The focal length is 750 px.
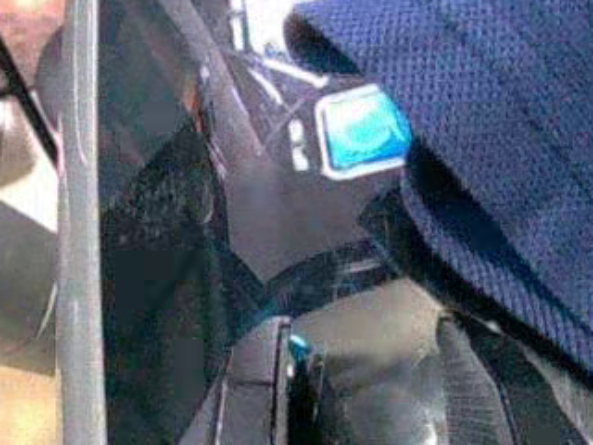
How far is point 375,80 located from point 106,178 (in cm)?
6.9

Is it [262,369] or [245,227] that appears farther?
[245,227]

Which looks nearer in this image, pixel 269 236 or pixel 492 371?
pixel 492 371

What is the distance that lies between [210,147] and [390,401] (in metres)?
0.060

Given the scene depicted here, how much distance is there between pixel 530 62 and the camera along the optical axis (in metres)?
0.095

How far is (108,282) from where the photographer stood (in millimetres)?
136

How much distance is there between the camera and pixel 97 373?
0.129m

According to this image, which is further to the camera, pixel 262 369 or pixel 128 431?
pixel 128 431

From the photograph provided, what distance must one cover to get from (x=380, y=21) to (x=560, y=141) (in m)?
0.028

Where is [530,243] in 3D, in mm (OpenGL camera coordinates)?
(30, -3, -96)

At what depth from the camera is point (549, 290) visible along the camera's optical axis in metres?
0.097

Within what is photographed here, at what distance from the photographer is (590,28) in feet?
0.327

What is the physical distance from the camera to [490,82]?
9.4 centimetres

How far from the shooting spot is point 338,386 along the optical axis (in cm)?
10.8

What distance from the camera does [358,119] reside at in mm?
123

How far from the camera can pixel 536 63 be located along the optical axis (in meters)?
0.095

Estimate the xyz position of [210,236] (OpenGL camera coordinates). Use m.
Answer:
(-0.015, -0.002, -0.131)

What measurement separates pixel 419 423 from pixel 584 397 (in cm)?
2.2

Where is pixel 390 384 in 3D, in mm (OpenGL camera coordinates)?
(13, -23, -106)

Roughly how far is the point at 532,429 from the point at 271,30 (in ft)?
0.316

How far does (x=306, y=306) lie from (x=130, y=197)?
1.81 inches
